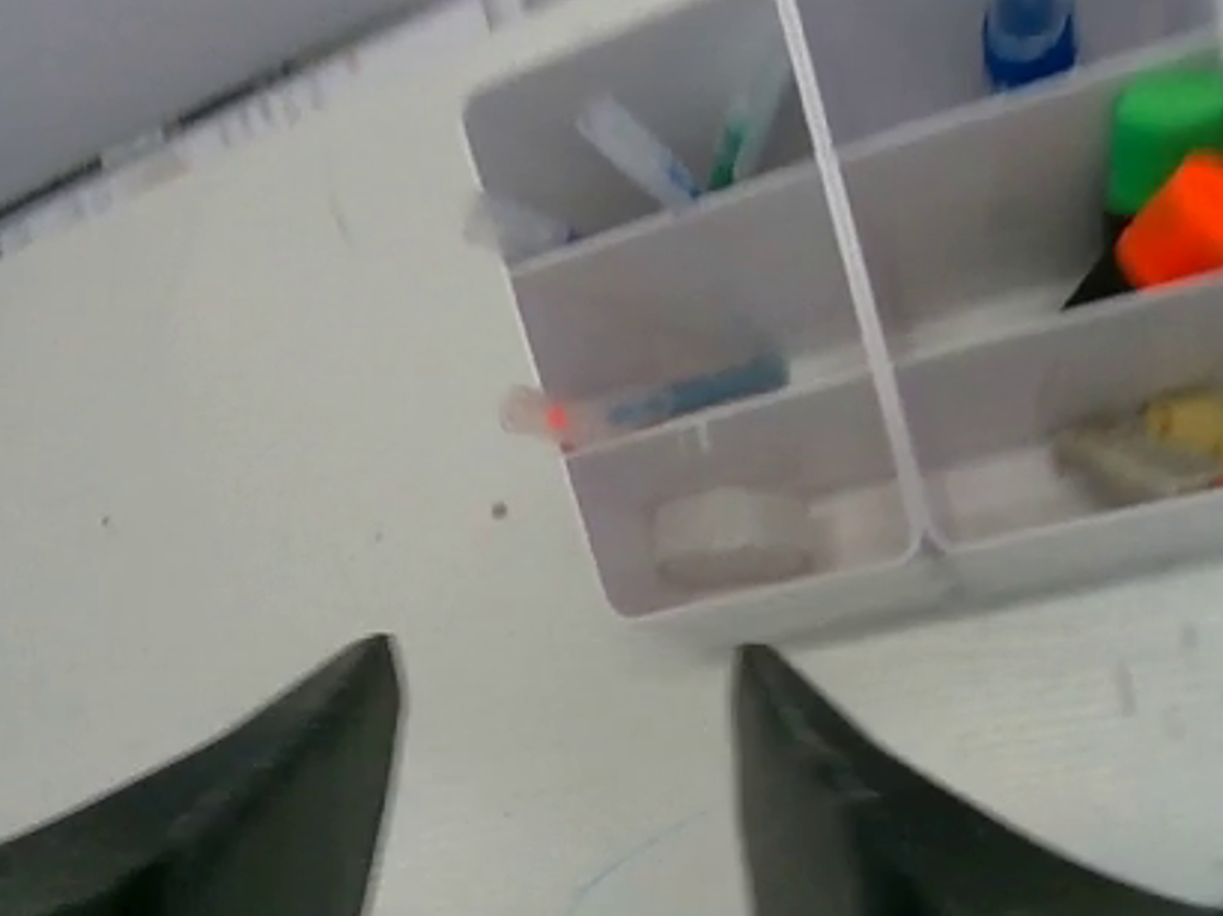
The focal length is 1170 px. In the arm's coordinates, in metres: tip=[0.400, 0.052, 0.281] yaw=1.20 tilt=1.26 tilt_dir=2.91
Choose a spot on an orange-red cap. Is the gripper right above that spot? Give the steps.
Orange-red cap: at (1203, 225)
Spot straight below the gripper: (903, 843)
Error right in the picture ≈ 0.099 m
Error up in the picture ≈ 0.127 m
Picture right, in the arm's axes = (cos(yaw), sin(yaw)) = (cos(1.20), sin(1.20)) = (0.362, 0.932)
Picture up, in the arm's axes = (-sin(yaw), cos(yaw)) = (-0.932, 0.362)
Move = error right × picture right + error up × picture up = 0.099 × (0.362, 0.932) + 0.127 × (-0.932, 0.362) = (-0.083, 0.138) m
Goal = tip + move = (0.400, 0.052) + (-0.083, 0.138) = (0.317, 0.190) m
Length of the move = √((-0.083)² + 0.138²) = 0.161 m
Lined up (within 0.02 m)? 0.161 ≥ 0.02, so no
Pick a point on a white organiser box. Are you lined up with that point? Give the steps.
White organiser box: at (905, 243)
Spot straight below the gripper: (903, 843)
Error right in the picture ≈ 0.026 m
Error up in the picture ≈ 0.163 m
Picture right, in the arm's axes = (cos(yaw), sin(yaw)) = (cos(1.20), sin(1.20)) = (0.362, 0.932)
Picture up, in the arm's axes = (-sin(yaw), cos(yaw)) = (-0.932, 0.362)
Move = error right × picture right + error up × picture up = 0.026 × (0.362, 0.932) + 0.163 × (-0.932, 0.362) = (-0.143, 0.083) m
Goal = tip + move = (0.400, 0.052) + (-0.143, 0.083) = (0.257, 0.135) m
Length of the move = √((-0.143)² + 0.083²) = 0.165 m
Lined up (within 0.02 m)? 0.165 ≥ 0.02, so no
